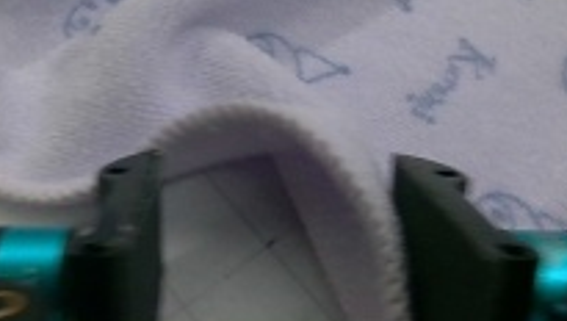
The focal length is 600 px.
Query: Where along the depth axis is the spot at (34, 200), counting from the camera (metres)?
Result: 0.091
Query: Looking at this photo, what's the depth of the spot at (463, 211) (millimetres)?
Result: 84
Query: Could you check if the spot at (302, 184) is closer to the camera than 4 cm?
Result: No
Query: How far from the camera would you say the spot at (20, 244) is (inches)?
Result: 2.9
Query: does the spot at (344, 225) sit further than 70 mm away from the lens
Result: Yes
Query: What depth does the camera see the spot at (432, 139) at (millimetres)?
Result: 114
